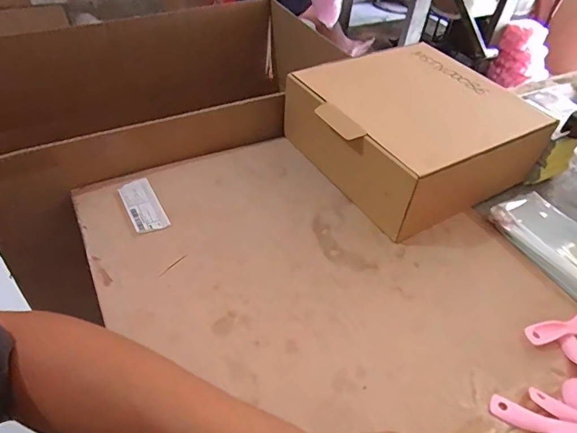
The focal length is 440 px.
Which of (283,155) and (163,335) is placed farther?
(283,155)

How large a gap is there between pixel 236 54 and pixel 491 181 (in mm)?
754

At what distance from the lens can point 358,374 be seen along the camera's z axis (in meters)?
0.402

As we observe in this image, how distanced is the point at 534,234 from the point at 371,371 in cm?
28.2

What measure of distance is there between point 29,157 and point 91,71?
0.498m

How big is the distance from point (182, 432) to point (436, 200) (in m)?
0.381

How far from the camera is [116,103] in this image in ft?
3.478

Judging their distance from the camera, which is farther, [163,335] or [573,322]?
[573,322]

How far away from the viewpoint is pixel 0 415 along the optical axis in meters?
0.330

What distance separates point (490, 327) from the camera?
451mm

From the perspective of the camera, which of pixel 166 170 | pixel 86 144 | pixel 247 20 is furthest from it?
pixel 247 20

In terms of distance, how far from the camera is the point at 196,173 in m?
0.594

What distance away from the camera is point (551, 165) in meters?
0.619

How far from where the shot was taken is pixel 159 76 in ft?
3.537

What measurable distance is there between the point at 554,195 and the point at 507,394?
0.353 m

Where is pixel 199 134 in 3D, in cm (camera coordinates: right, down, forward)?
(-12.2, -11.4, 60.4)

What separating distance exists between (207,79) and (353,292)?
86.3 cm

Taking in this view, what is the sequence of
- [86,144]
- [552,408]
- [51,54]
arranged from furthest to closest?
[51,54]
[86,144]
[552,408]

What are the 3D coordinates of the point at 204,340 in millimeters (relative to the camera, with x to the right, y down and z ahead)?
(-80, 118, 415)

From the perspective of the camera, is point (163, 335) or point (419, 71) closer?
point (163, 335)

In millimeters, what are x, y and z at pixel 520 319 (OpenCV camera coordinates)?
(244, 109, 460)

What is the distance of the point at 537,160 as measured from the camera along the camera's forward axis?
1.958 ft

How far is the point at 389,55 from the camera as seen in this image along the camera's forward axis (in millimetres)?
667
